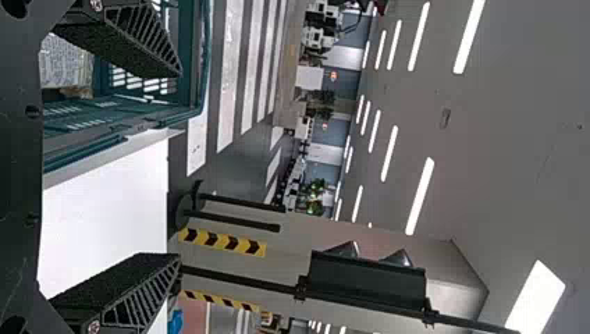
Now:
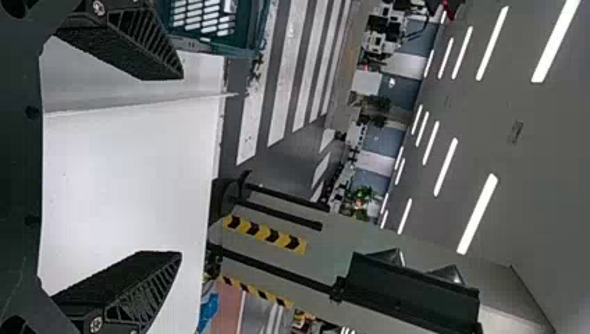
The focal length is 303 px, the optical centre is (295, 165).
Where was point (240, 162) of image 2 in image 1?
[190, 172]
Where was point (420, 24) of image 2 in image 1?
[355, 17]
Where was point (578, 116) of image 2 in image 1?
[491, 103]
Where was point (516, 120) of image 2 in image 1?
[445, 108]
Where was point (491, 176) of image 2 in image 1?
[429, 159]
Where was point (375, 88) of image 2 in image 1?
[317, 82]
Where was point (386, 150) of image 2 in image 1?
[334, 141]
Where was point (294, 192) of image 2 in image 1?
[249, 194]
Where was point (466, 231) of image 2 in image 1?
[412, 213]
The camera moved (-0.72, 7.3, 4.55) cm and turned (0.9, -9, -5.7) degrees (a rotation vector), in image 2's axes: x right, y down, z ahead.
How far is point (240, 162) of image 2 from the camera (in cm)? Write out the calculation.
In image 1: (190, 172)
Lens distortion: small
Without the rotation = (190, 172) rotated by (-0.9, 9, 5.7) degrees = (240, 169)
Disparity in y = 169 - 162 = 7 px, too small to triangulate
Depth: about 283.6 cm
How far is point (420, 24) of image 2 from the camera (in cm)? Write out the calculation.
In image 1: (355, 17)
Lens distortion: small
Without the rotation = (355, 17) rotated by (-0.9, 9, 5.7) degrees = (421, 25)
Disparity in x = 421 - 420 = 1 px, too small to triangulate
Depth: about 1313.5 cm
